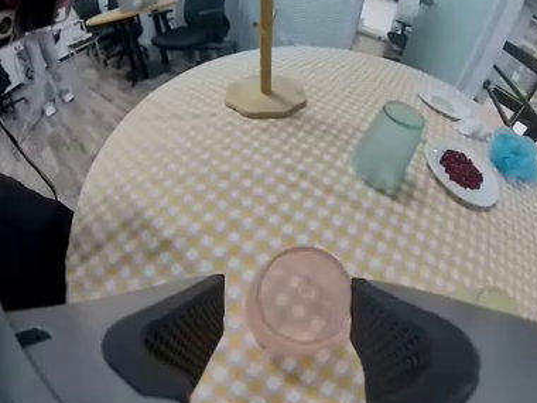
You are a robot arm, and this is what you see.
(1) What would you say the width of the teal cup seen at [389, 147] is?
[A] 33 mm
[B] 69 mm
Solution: B
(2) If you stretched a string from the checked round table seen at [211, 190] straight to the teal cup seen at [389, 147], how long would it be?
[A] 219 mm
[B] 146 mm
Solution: A
